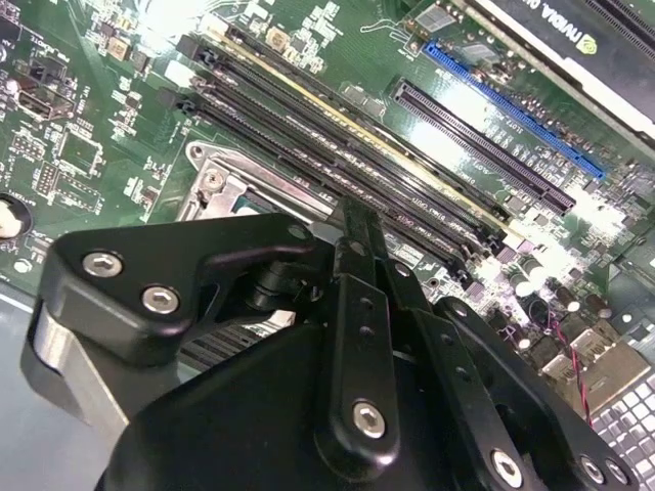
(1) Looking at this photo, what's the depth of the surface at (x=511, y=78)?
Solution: Approximately 4.6 inches
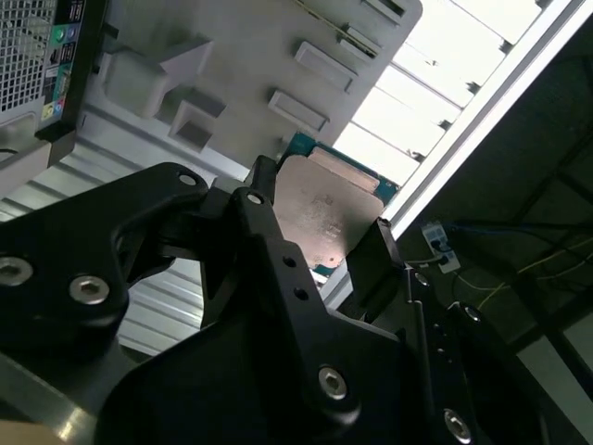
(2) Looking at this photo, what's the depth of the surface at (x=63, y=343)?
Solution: Approximately 2.1 inches
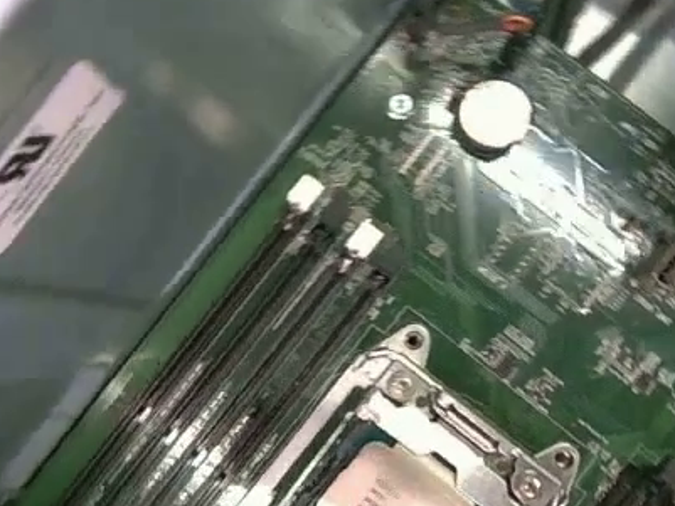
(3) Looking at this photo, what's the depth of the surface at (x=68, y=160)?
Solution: Approximately 3.9 inches
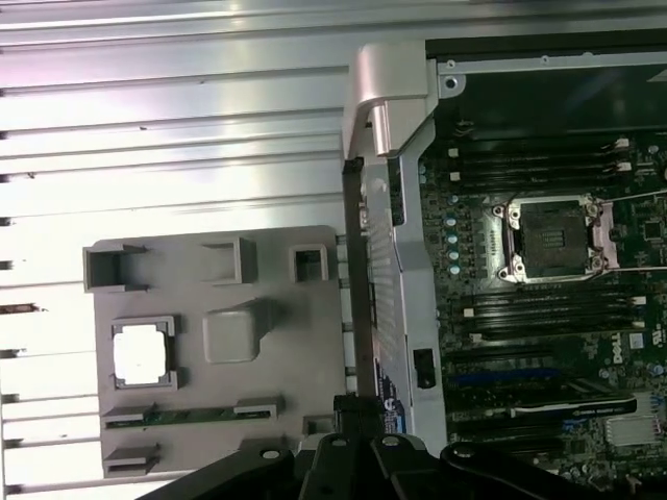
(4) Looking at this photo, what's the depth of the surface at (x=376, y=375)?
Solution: Approximately 13.9 inches
